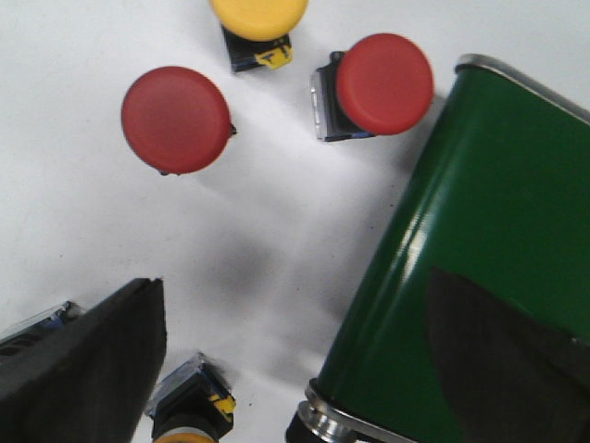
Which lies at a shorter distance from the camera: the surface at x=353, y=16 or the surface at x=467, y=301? The surface at x=467, y=301
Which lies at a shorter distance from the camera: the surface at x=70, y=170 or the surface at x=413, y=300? The surface at x=413, y=300
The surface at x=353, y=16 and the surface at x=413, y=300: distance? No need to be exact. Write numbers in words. Fifteen centimetres
